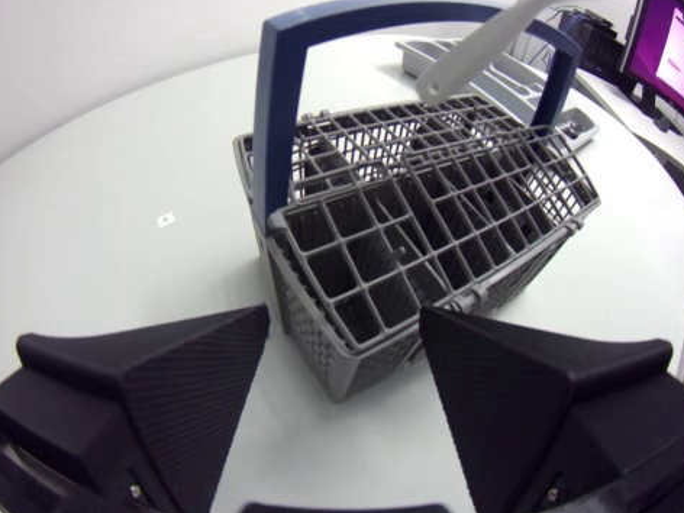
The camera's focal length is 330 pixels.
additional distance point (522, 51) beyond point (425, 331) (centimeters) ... 61.6
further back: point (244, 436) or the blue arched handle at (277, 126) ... point (244, 436)
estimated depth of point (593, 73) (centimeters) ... 88.6
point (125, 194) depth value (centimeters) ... 30.9
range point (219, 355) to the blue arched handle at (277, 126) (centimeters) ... 7.4
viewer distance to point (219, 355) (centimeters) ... 7.6
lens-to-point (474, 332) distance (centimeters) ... 7.6
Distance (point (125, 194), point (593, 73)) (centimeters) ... 154.8
